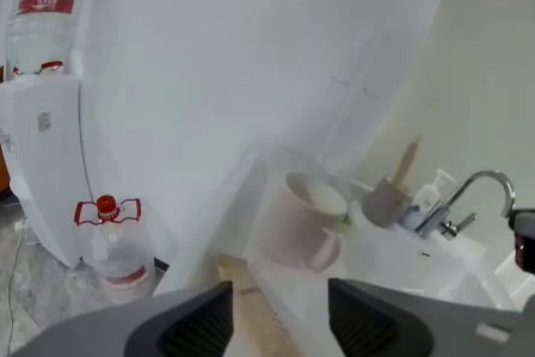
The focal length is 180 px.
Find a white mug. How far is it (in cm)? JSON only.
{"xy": [295, 227], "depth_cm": 18.4}
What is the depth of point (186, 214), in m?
0.584
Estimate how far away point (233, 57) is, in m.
0.342
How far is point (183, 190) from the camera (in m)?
0.538
